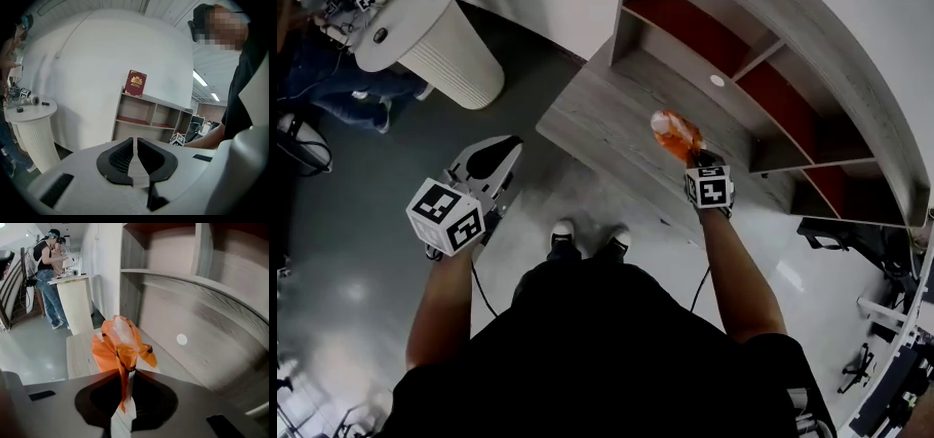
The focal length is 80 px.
Say how much deeper point x=173, y=285 sits than point x=111, y=380.
(a) 41 mm
(b) 205 mm
(c) 70 mm
(d) 120 mm
b
Depth estimate for the shelf at x=202, y=297, please.
(a) 449 mm
(b) 956 mm
(c) 211 mm
(d) 2039 mm
c
What distance is the pack at x=120, y=343 from the camera at?
(a) 50 mm
(b) 96 mm
b
How far is point x=82, y=337 from me, looking through this camera?
(a) 419 mm
(b) 619 mm
(c) 283 mm
(d) 916 mm
a
What is the depth value of point x=172, y=285?
(a) 521 mm
(b) 282 mm
b
What's the range from the camera to point x=104, y=309?
(a) 2235 mm
(b) 1176 mm
(c) 8070 mm
(d) 4247 mm
b
Find the distance between the pack at x=120, y=343 and the shelf at x=202, y=297.
(a) 107 mm
(b) 65 mm
(c) 176 mm
(d) 289 mm
d
